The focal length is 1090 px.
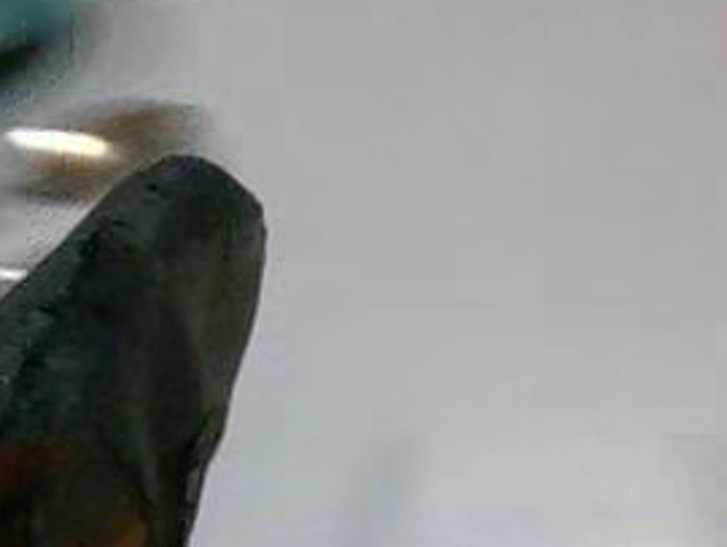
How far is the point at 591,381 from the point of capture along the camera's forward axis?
32.3cm

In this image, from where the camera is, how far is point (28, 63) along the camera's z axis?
465mm

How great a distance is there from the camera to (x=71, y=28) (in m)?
0.49

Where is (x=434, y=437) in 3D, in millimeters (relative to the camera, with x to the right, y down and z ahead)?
(20, 44, 308)

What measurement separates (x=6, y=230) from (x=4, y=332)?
1.018ft

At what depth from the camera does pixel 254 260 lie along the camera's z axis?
0.12 meters

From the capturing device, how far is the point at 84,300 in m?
0.07

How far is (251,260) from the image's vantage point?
11.8 centimetres

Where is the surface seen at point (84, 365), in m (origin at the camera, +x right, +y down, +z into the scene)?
(-0.016, 0.005, 0.071)

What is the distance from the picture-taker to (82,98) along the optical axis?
448 millimetres

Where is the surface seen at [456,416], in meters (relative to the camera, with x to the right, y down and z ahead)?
(0.027, 0.039, 0.313)

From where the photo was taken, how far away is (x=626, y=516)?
28.5 cm

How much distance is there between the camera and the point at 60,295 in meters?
0.08
